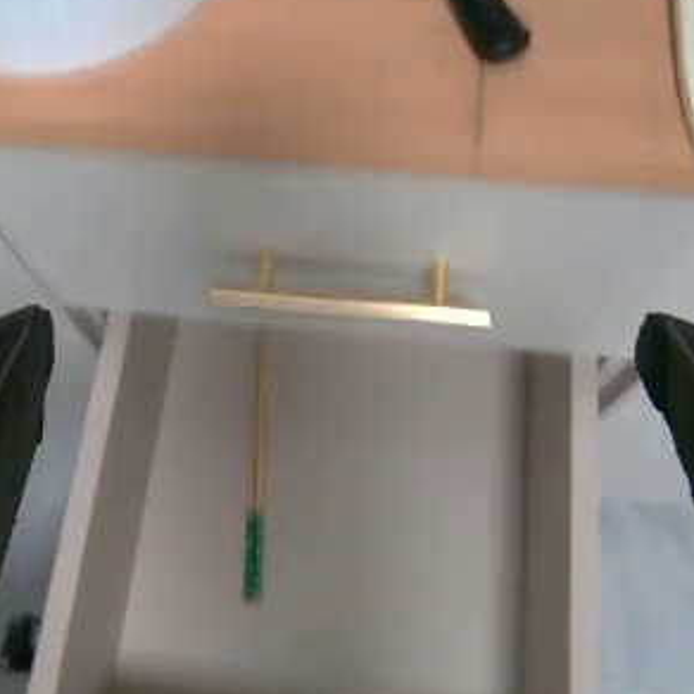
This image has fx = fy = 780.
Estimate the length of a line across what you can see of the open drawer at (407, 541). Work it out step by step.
Real size: about 35.4 cm
Endpoints: (63, 537), (595, 544)
Apparent size = sqrt((595 - 63)^2 + (544 - 537)^2) = 532 px
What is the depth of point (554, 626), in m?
0.534
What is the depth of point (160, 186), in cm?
32.8
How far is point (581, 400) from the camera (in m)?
0.537
